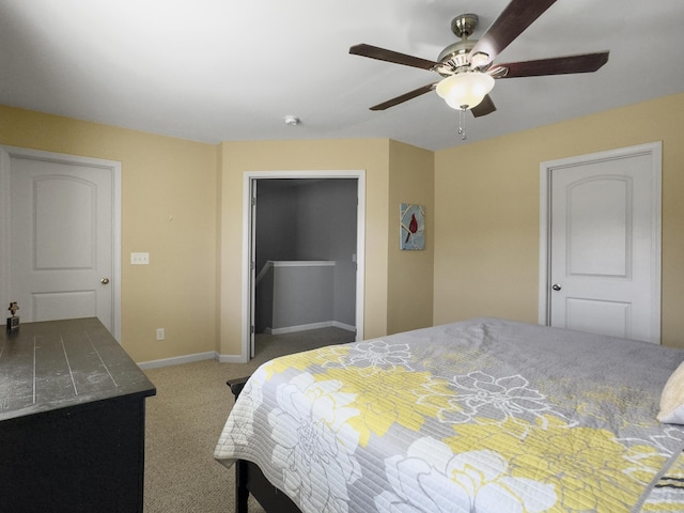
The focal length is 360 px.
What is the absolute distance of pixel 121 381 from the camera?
42.6 inches

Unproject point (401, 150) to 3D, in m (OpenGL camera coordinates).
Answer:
(0.61, 1.10, -3.74)

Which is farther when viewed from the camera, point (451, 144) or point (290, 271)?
point (290, 271)

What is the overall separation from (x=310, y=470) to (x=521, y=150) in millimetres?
3338

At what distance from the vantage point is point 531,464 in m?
0.77

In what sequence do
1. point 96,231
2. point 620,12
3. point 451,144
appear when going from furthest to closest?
point 451,144
point 96,231
point 620,12

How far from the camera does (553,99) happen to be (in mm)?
2701

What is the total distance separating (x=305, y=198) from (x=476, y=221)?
3563 millimetres

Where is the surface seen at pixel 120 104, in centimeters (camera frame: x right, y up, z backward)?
(-173, 119, -282)

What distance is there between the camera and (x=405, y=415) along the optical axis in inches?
39.4

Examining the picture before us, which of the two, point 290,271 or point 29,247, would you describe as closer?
point 29,247

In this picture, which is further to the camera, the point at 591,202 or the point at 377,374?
the point at 591,202

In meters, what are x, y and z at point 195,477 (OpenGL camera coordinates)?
(-0.75, -1.13, -1.84)

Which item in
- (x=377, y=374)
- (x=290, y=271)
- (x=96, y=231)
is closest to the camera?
(x=377, y=374)

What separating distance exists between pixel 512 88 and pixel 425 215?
5.55 feet

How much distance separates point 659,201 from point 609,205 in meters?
0.32

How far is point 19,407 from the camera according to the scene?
90 cm

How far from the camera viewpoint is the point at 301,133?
11.4 ft

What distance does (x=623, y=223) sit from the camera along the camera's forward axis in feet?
9.27

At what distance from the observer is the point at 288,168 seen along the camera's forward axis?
367 cm

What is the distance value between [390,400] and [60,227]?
3321 mm

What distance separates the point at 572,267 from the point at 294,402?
9.46 feet

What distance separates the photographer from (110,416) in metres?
0.98
